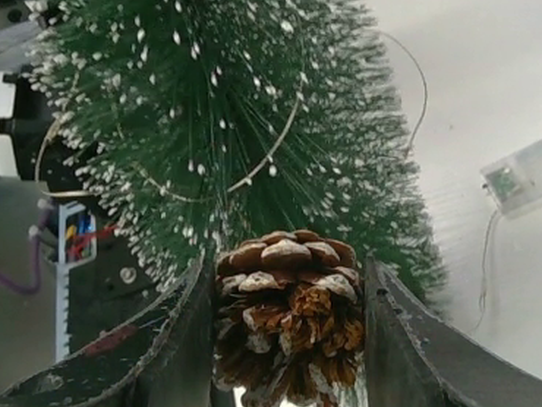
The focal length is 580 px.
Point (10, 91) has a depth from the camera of 427 millimeters.
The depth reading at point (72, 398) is 68 millimeters.
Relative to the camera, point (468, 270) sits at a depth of 397 millimeters.
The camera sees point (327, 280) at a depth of 131 millimeters.
